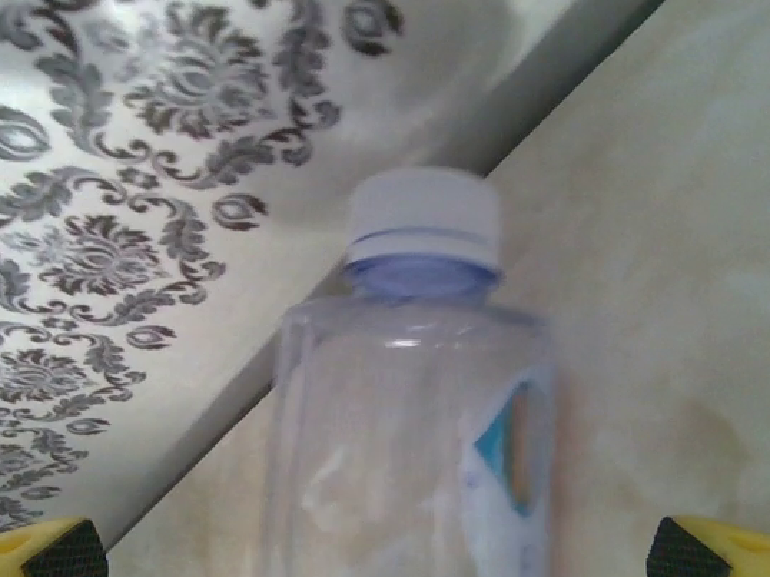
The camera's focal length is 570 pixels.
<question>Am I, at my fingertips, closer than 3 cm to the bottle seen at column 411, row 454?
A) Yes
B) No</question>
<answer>B</answer>
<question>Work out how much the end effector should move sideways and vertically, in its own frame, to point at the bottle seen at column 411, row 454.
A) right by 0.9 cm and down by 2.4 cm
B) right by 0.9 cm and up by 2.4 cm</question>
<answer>A</answer>
